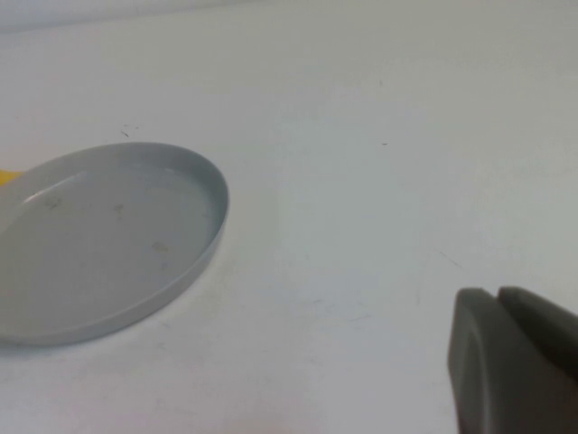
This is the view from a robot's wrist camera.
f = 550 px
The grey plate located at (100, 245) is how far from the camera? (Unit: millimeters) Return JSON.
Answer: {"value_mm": 364}
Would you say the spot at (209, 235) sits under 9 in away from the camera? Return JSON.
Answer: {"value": false}
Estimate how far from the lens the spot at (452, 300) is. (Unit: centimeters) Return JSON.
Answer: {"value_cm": 30.3}
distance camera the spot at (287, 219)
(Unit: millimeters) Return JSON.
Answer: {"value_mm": 367}
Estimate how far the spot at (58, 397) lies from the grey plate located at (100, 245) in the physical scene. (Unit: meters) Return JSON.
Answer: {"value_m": 0.111}
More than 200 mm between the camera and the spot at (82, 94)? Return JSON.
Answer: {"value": true}
